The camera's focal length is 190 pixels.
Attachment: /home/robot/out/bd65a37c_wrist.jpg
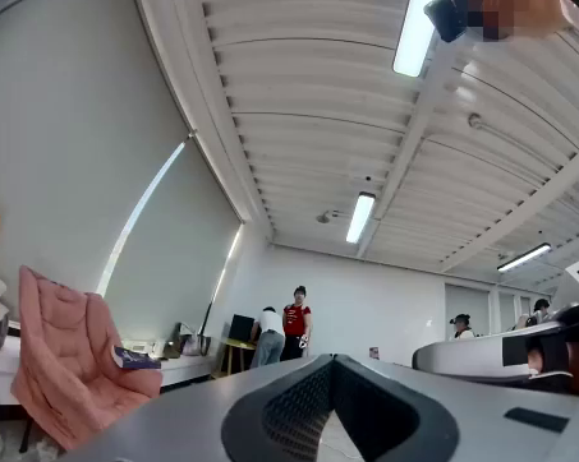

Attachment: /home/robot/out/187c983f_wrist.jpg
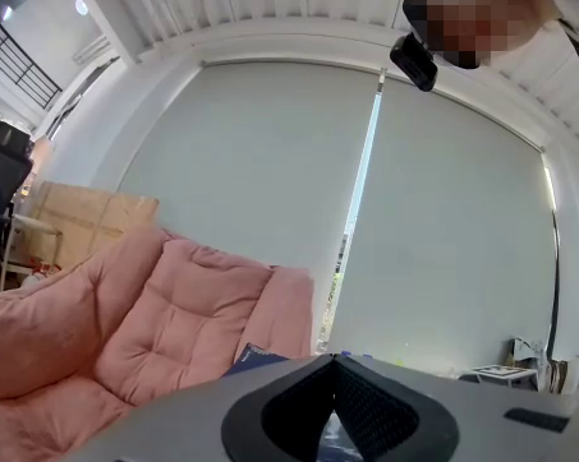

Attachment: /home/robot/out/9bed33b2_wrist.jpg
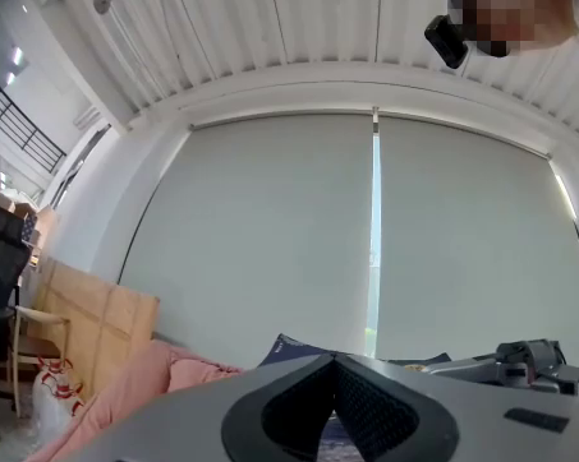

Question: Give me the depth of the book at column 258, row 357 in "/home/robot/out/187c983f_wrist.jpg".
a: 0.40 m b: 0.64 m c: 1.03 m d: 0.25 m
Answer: d

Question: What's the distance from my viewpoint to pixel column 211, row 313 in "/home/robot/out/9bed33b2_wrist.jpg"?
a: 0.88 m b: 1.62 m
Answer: a

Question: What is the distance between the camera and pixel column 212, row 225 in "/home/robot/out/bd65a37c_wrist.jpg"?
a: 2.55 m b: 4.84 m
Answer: a

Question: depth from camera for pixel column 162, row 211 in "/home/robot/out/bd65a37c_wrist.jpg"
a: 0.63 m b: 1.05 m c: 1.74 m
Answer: c

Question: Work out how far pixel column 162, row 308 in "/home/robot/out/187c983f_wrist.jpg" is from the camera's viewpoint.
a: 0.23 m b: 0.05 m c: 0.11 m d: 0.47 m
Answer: d

